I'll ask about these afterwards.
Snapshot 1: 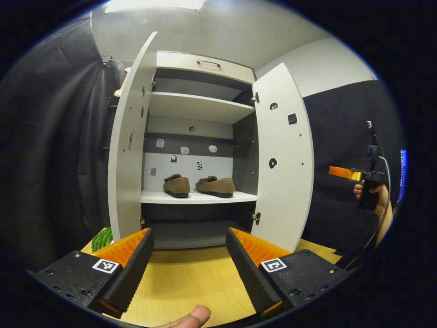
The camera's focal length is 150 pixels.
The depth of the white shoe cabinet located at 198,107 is 64.2 cm.
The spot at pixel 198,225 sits 63.7 cm from the camera.
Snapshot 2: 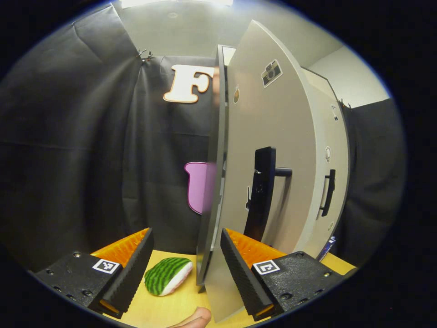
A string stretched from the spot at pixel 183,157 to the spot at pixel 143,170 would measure 20.4 cm.
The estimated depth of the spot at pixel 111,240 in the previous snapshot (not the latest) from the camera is 35.4 cm.
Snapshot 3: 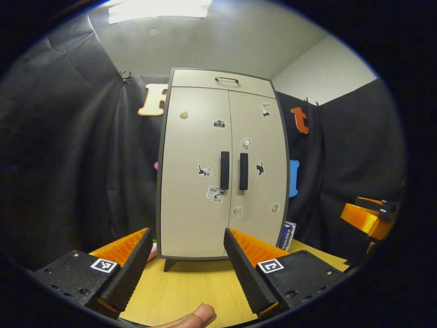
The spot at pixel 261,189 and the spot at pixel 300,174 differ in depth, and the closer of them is the spot at pixel 261,189.
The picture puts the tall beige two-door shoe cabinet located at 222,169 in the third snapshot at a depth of 50.5 cm.
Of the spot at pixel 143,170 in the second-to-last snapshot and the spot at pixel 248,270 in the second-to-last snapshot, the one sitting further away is the spot at pixel 143,170 in the second-to-last snapshot.
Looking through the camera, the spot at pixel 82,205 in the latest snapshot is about 40.9 cm away.
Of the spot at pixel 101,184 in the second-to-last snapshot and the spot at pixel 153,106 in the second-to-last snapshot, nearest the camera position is the spot at pixel 101,184 in the second-to-last snapshot.
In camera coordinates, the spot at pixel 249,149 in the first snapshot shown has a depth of 70.4 cm.
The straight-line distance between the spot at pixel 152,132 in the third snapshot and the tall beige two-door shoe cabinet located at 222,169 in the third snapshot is 56.8 cm.
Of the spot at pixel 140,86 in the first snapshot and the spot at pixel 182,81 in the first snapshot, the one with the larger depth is the spot at pixel 182,81 in the first snapshot.
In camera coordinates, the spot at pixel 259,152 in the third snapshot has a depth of 56.2 cm.
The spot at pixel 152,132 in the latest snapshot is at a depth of 80.6 cm.
